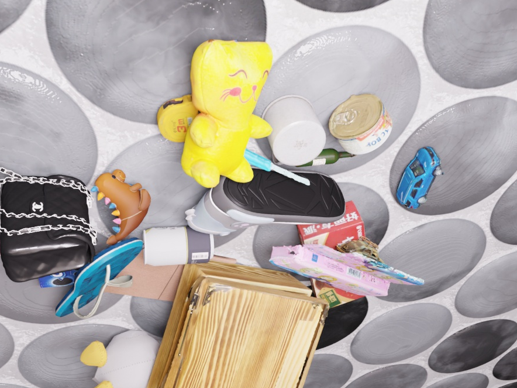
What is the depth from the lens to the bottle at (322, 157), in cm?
86.7
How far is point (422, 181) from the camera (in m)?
0.910
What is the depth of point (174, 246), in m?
0.874
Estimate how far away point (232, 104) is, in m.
0.672
